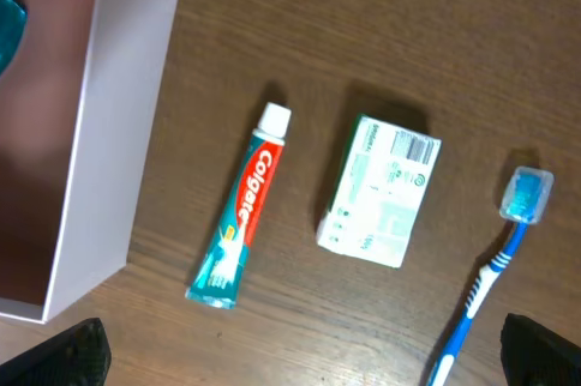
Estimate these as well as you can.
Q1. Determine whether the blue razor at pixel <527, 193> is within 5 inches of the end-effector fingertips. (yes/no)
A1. No

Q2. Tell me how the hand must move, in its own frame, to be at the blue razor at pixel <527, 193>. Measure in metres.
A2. The TCP reaches the blue razor at pixel <527, 193> after a tool-frame translation of 0.151 metres to the right, 0.032 metres down and 0.162 metres forward.

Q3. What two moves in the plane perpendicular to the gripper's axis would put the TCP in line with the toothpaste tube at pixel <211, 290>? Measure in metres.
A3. Move 0.058 metres to the left and 0.098 metres down.

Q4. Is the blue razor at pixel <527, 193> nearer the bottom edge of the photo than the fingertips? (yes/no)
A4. No.

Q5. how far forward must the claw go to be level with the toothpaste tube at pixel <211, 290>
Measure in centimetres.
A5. 14.5 centimetres forward.

